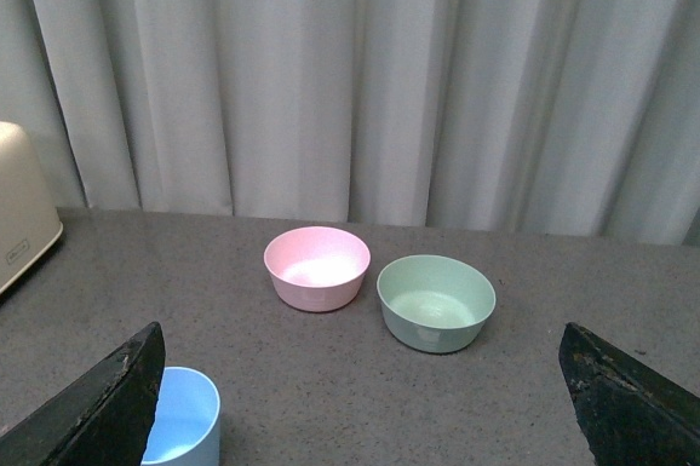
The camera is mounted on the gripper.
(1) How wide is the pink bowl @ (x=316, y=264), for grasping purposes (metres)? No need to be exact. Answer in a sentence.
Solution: The real-world width of the pink bowl @ (x=316, y=264) is close to 0.11 metres.
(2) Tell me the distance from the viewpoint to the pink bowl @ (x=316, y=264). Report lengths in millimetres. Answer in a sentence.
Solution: From the lens, the pink bowl @ (x=316, y=264) is about 596 millimetres away.
